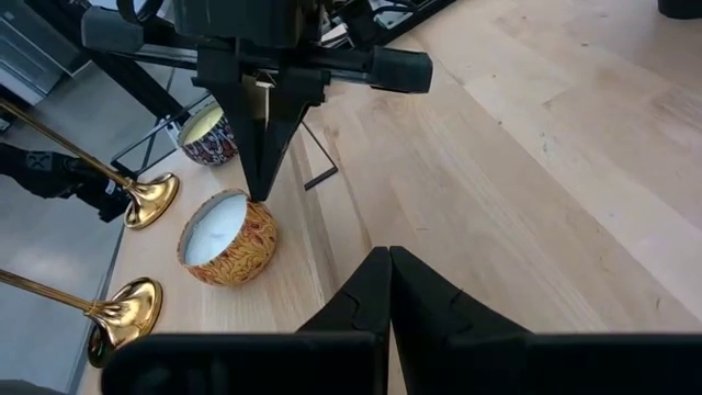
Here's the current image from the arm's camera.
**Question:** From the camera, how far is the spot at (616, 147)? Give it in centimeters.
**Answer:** Approximately 32.3 centimeters.

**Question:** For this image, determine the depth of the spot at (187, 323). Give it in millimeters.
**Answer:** Its depth is about 234 millimeters.

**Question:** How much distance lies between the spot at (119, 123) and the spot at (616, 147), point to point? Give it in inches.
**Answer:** I'd say 169.8 inches.

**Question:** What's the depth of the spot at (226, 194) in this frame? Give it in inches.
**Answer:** Roughly 9.5 inches.

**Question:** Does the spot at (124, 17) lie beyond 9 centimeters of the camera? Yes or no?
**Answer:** yes

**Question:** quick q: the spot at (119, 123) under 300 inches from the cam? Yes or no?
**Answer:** yes

